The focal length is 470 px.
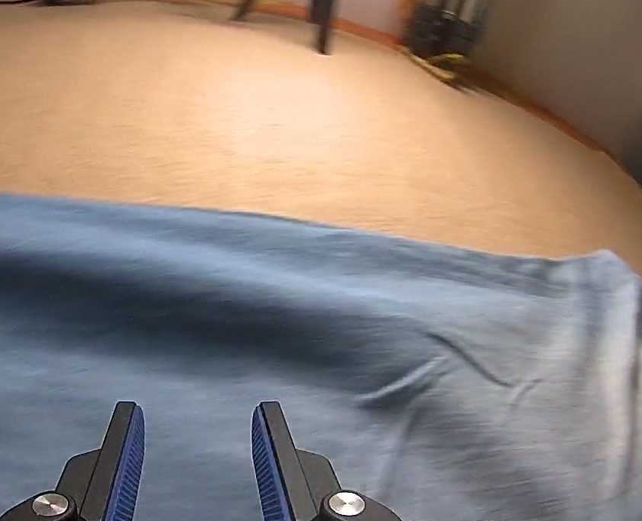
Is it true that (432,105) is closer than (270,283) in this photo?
No

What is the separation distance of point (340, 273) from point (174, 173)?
93 mm

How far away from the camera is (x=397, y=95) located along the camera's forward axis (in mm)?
384

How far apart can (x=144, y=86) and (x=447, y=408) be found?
0.246 metres

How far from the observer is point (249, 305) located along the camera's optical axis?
0.567 feet

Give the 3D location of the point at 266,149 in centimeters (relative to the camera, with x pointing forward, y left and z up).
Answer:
(26.1, 2.9, 6.3)

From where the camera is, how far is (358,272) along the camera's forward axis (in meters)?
0.215

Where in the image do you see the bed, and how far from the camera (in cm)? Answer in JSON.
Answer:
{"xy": [207, 123], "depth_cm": 25.9}

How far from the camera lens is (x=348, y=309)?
18.8 cm

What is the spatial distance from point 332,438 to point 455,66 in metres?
0.444

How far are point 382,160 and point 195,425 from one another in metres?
0.209

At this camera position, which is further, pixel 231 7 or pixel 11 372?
pixel 231 7

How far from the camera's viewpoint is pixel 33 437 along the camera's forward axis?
11.7 cm

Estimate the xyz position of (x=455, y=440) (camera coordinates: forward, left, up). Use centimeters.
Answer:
(17.5, -5.7, -6.9)

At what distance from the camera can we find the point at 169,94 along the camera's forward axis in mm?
267

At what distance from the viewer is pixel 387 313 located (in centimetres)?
19.7

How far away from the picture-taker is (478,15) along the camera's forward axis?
0.458 metres
